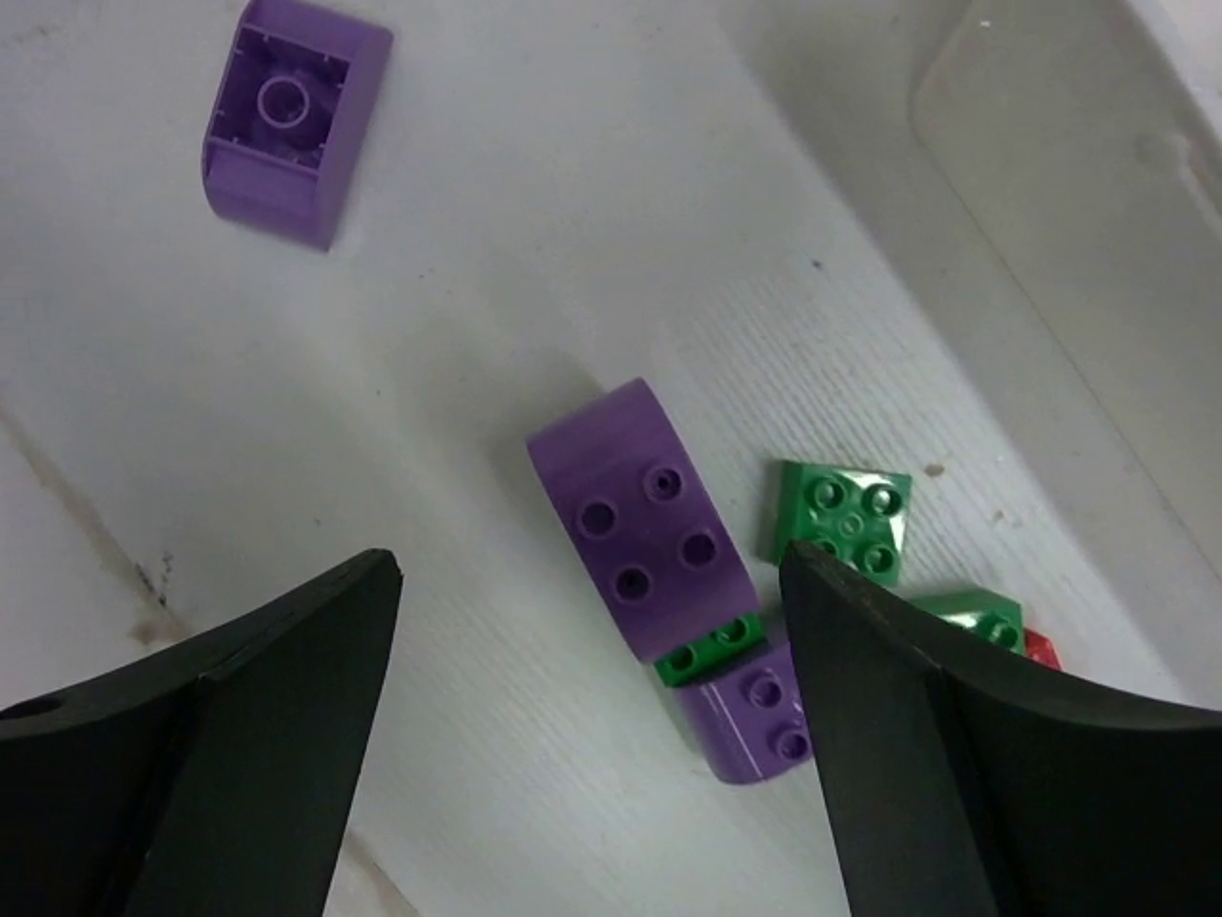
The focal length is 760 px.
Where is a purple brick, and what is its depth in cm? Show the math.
Position in the image: (745, 715)
Endpoints: (732, 669), (778, 773)
Size in pixels = sqrt((778 - 732)**2 + (773 - 669)**2) = 114 px
Actual size ~ 3.1 cm
Distance from the camera = focal length * actual size / size in pixels = 760 * 3.1 / 114 = 20.7 cm
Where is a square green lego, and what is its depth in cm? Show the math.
Position in the image: (846, 511)
Endpoints: (777, 514), (904, 531)
Size in pixels = sqrt((904 - 777)**2 + (531 - 514)**2) = 128 px
Actual size ~ 3.5 cm
Distance from the camera = focal length * actual size / size in pixels = 760 * 3.5 / 128 = 20.8 cm
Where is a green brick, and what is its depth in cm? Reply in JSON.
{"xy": [982, 612], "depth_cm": 20.9}
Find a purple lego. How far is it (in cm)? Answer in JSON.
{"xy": [308, 65], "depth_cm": 19.3}
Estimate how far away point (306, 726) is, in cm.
10.6
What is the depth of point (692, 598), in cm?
17.5
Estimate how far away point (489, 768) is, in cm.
22.6
